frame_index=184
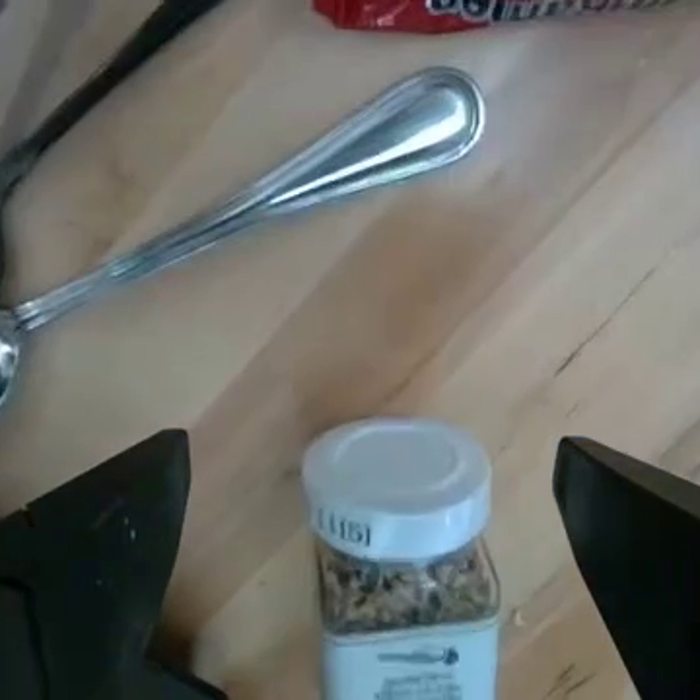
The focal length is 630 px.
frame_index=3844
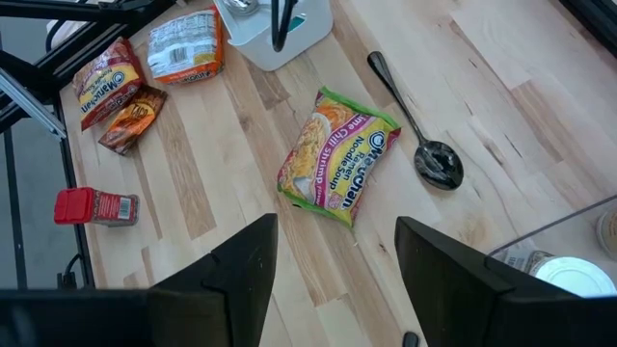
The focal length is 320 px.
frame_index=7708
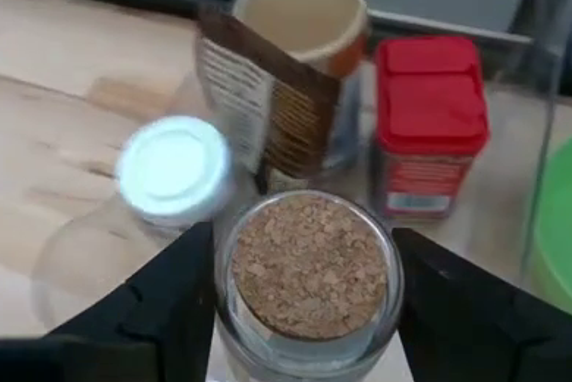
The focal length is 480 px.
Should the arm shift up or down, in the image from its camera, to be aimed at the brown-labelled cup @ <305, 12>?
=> Up.
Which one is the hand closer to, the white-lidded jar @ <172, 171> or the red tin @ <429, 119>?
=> It's the white-lidded jar.
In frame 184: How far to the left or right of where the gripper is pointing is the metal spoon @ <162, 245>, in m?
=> 0.048 metres to the left or so.
